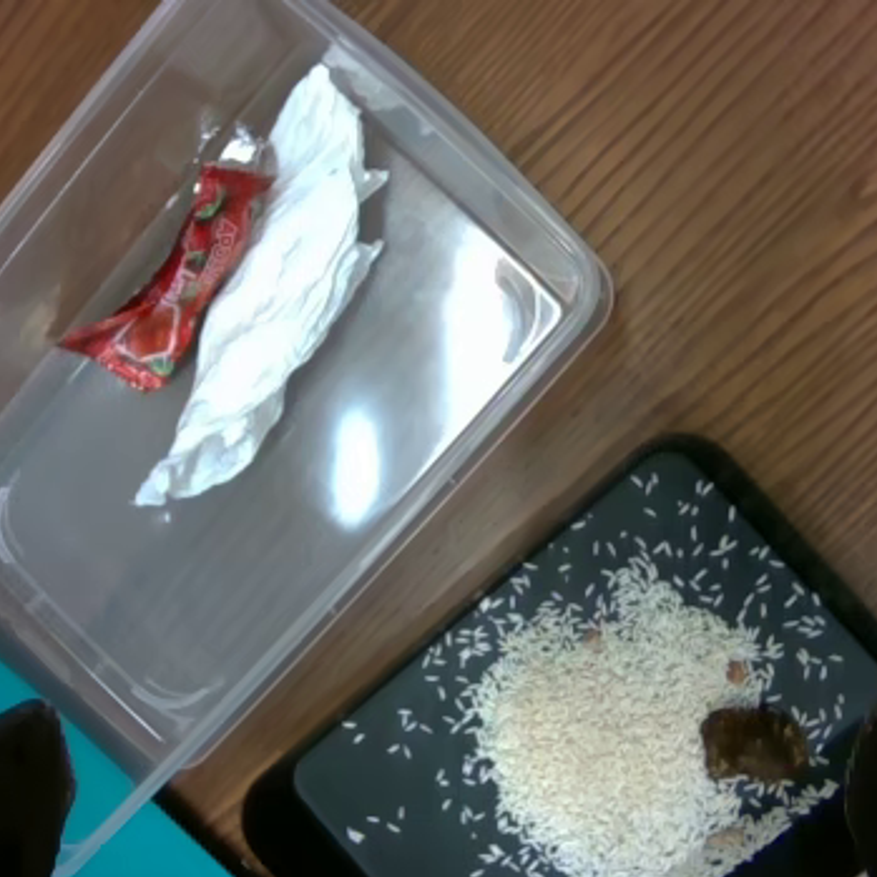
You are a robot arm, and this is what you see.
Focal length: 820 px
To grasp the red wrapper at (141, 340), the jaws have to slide left.
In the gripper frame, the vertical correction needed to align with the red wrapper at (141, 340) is 38 mm down.
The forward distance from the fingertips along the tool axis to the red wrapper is 286 mm.
